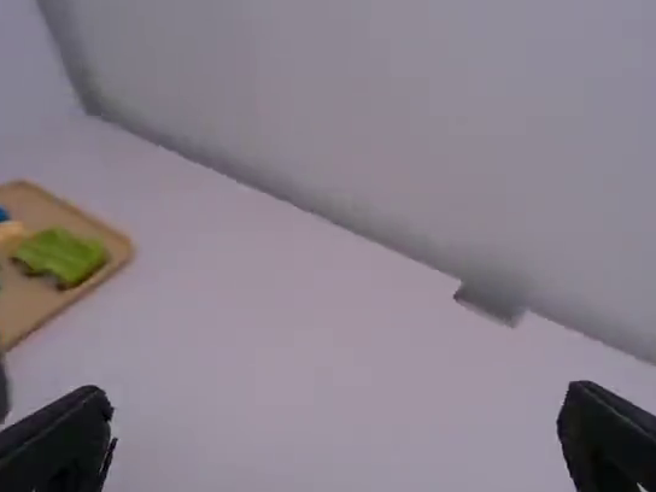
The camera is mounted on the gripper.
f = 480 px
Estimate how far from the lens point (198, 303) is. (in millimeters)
Point (198, 303) sits about 489 mm away.

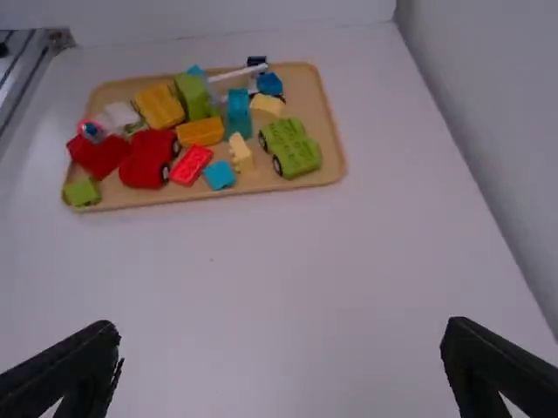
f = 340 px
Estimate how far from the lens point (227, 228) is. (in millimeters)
Point (227, 228) sits about 422 mm away.

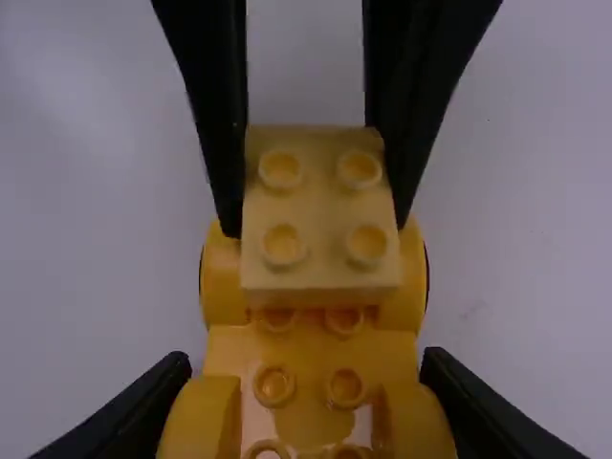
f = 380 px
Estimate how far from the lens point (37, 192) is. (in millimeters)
Point (37, 192) sits about 146 mm away.

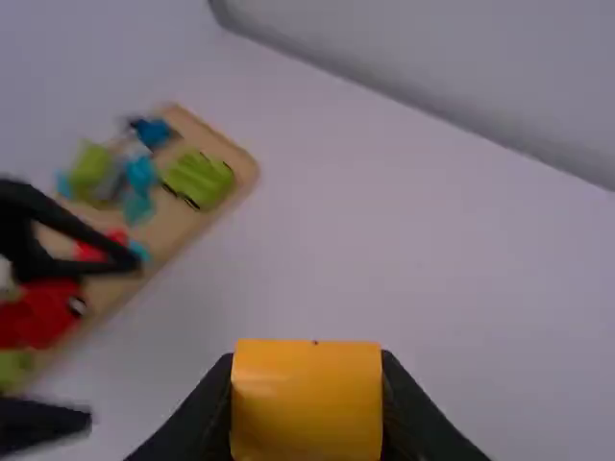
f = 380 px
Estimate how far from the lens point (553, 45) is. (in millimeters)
Point (553, 45) sits about 287 mm away.

